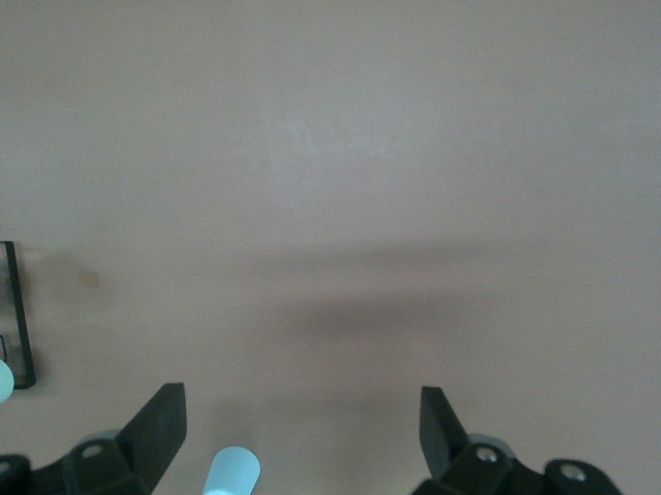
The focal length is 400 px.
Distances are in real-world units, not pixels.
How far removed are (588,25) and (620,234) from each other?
0.280m

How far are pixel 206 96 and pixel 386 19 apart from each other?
0.261 metres

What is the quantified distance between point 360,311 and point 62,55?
1.782 feet

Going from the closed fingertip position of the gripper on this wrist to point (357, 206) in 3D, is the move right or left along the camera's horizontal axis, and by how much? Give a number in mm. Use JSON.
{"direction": "right", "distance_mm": 45}

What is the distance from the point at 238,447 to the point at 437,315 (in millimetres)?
369

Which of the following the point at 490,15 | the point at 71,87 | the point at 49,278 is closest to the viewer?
the point at 490,15

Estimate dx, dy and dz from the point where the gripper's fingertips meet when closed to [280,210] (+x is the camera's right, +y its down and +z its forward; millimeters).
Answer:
(-63, -113, 397)

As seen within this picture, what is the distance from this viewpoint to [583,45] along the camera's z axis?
513 mm

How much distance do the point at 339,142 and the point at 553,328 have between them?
404 millimetres

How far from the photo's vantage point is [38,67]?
1.779 feet

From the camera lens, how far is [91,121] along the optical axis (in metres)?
0.551

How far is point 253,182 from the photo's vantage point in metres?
0.556

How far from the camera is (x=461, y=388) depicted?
59.0 centimetres

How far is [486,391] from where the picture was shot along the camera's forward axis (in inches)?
23.19

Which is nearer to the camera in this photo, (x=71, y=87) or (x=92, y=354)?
(x=71, y=87)

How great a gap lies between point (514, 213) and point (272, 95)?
0.369 metres

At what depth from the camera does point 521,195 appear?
1.788 ft

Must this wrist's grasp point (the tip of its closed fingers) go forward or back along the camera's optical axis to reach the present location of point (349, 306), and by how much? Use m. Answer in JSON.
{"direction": "forward", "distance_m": 0.414}

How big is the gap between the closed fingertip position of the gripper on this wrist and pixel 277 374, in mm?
459

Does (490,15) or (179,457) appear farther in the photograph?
(179,457)

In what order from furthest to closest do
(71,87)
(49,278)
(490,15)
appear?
(49,278) → (71,87) → (490,15)

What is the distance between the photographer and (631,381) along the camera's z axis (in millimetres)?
578

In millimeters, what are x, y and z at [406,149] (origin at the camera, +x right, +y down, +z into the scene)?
(99, -136, 542)

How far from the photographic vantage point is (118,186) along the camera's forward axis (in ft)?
1.850

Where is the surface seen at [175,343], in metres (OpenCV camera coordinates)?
(-0.237, 0.142, 0.597)

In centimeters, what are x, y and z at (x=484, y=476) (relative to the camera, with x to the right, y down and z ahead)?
(3.7, 5.5, 9.6)

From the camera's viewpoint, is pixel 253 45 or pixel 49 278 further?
pixel 49 278
